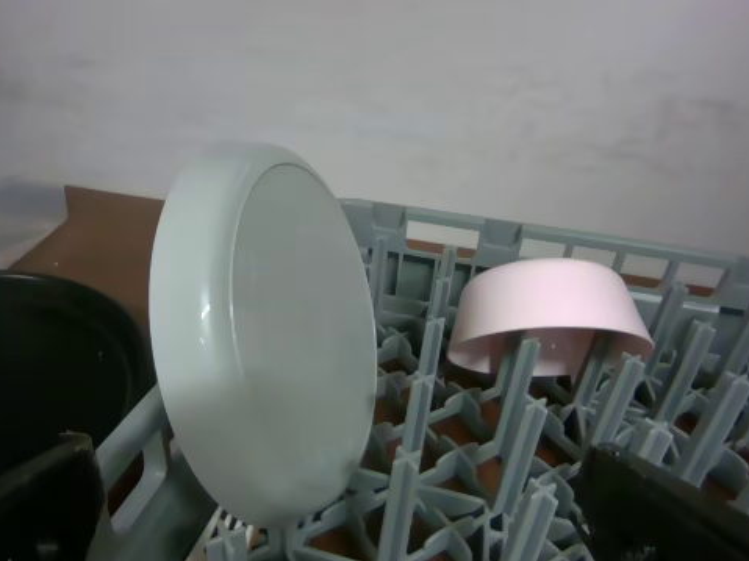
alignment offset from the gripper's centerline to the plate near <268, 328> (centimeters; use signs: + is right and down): -2.9, 3.1
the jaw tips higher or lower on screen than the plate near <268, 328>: lower
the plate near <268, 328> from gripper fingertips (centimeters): 11.2
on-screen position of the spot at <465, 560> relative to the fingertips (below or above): below
